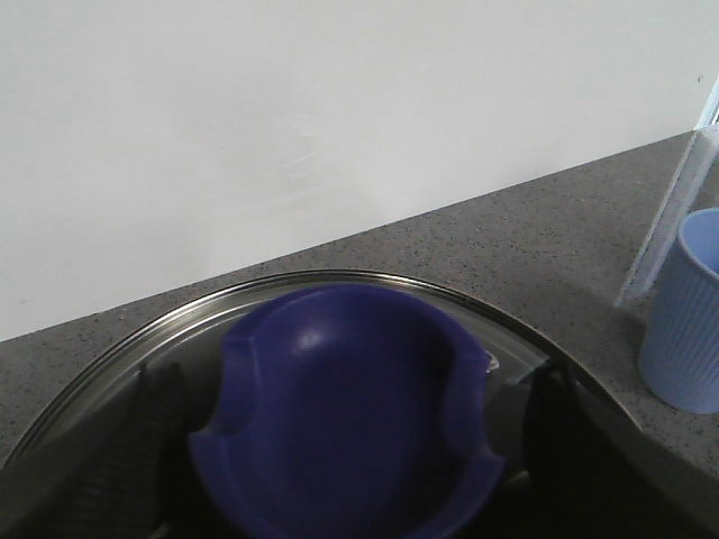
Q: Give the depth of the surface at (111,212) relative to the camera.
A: The surface at (111,212) sits about 34.1 cm away.
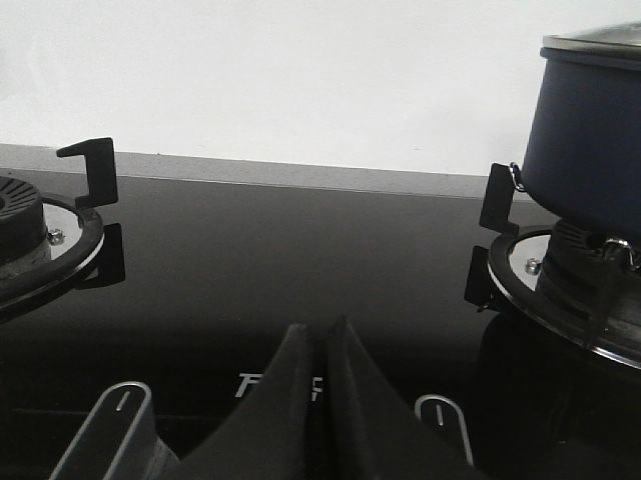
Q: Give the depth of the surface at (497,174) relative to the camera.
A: The surface at (497,174) sits about 35.6 cm away.
